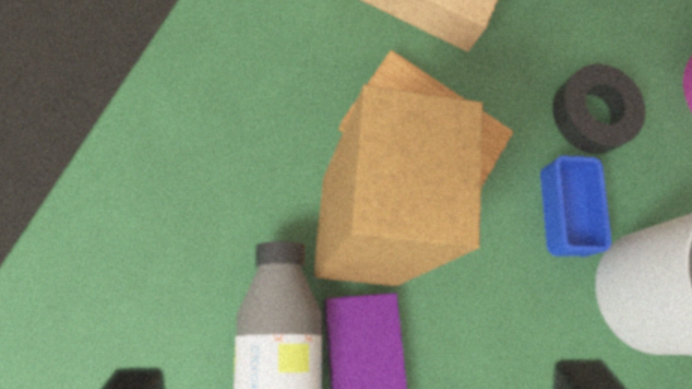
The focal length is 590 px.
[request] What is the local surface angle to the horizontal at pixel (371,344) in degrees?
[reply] approx. 0 degrees
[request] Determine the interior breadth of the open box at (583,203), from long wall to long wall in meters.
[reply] approx. 0.029m
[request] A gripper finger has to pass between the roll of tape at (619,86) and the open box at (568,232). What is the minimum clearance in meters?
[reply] approx. 0.014m
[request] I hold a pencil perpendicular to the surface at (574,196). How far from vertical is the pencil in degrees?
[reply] approx. 0 degrees
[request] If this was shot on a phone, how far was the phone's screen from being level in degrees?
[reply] approx. 18 degrees
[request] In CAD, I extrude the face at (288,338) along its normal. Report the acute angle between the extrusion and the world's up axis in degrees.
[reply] approx. 10 degrees
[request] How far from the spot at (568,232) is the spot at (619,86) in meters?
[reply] approx. 0.118m
